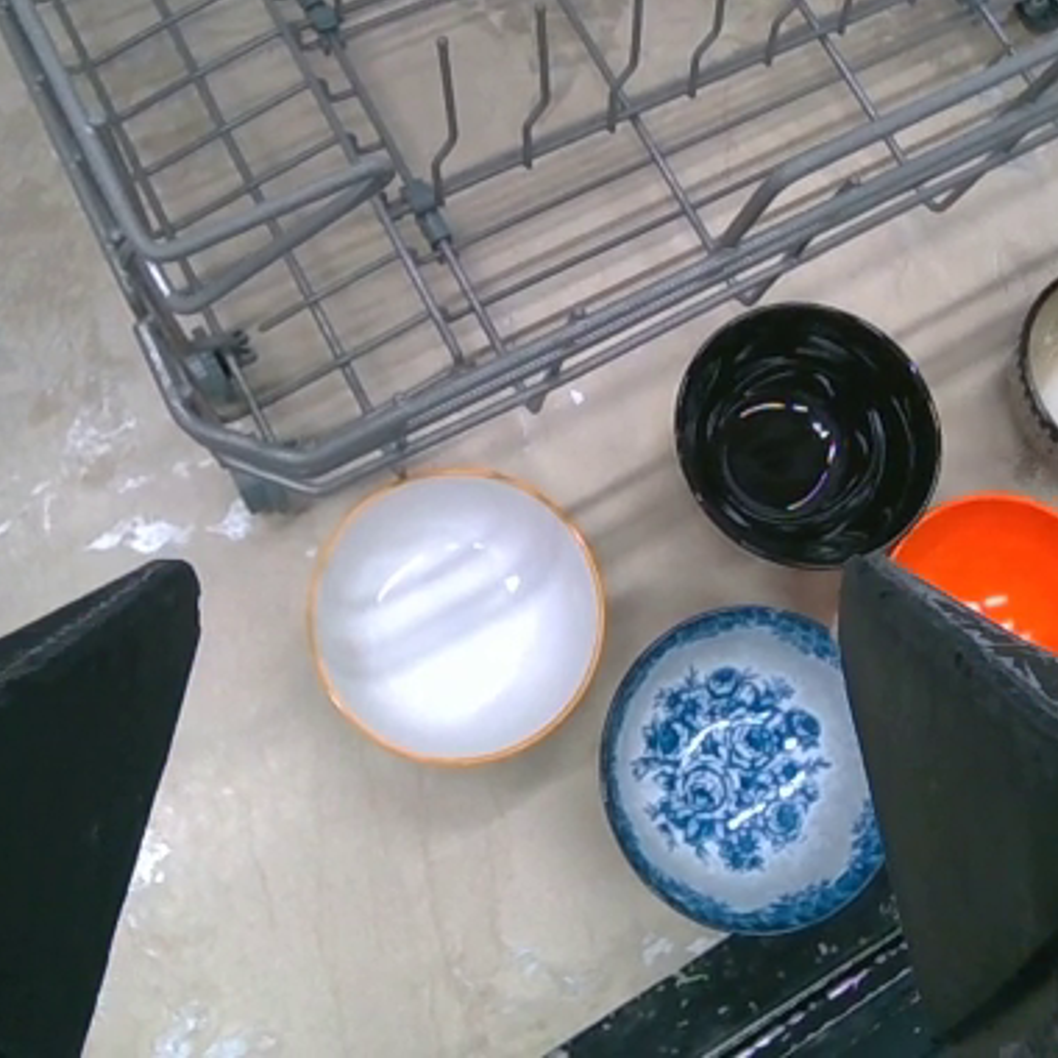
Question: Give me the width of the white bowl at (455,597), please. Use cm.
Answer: Around 11.3 cm across.

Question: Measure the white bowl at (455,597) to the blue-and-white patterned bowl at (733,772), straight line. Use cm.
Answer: roughly 13.8 cm

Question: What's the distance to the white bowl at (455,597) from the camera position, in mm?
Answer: It's about 453 mm away.

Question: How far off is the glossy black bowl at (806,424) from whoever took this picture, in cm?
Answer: Its depth is about 48.9 cm.

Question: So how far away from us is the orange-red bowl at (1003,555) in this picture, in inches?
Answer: The camera is 18.3 in from the orange-red bowl at (1003,555).

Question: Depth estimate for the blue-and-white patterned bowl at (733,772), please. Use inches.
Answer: 17.8 in, roughly.

